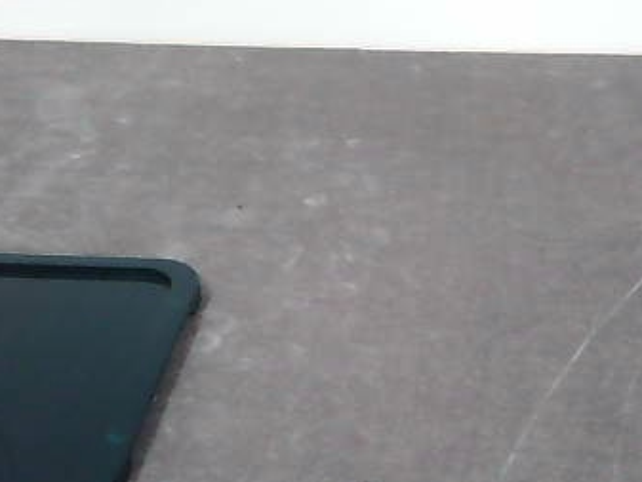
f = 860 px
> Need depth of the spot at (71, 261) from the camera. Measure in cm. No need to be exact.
I'd say 40 cm.
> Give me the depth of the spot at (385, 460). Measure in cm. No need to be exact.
Maybe 29 cm.
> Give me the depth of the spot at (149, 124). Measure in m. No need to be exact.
The spot at (149, 124) sits about 0.56 m away.
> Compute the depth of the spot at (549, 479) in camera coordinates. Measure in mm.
The depth is 280 mm.
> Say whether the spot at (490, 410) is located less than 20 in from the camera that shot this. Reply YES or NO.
YES
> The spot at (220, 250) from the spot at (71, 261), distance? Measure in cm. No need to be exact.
About 7 cm.
